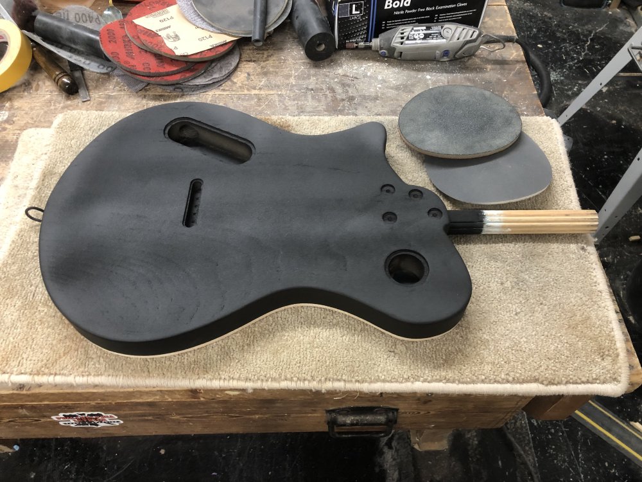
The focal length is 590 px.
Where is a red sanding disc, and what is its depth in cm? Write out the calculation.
Location: (167, 51)
Endpoints: (138, 37), (226, 53)
Size in pixels = √((226 − 138)² + (53 − 37)²) = 89 px
Real size ≈ 13.0 cm
Distance = focal length × real size / size in pixels = 590 × 13.0 / 89 = 86.2 cm
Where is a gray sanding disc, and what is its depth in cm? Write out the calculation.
Location: (494, 175)
Endpoints: (432, 181), (550, 168)
Size in pixels = √((550 − 432)² + (181 − 168)²) = 119 px
Real size ≈ 14.2 cm
Distance = focal length × real size / size in pixels = 590 × 14.2 / 119 = 70.4 cm
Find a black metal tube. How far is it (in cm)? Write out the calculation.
Location: (68, 33)
Endpoints: (35, 20), (106, 57)
Size in pixels = √((106 − 35)² + (57 − 20)²) = 80 px
Real size ≈ 11.9 cm
Distance = focal length × real size / size in pixels = 590 × 11.9 / 80 = 87.8 cm
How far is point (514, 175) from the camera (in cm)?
70.0
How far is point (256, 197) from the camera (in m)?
0.662
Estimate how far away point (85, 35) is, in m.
0.869
